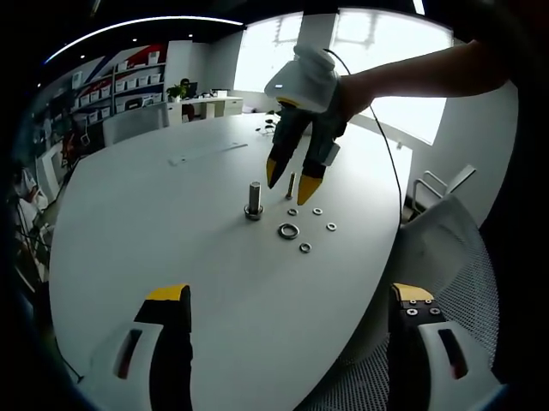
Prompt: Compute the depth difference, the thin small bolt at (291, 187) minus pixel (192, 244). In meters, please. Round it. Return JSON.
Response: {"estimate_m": 0.12}

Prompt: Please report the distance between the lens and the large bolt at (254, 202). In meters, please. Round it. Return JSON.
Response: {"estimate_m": 0.30}

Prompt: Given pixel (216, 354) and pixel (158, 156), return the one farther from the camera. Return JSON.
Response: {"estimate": "pixel (158, 156)"}

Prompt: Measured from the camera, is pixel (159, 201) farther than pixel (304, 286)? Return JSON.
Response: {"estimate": true}

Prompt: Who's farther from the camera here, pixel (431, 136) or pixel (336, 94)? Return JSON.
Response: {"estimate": "pixel (431, 136)"}

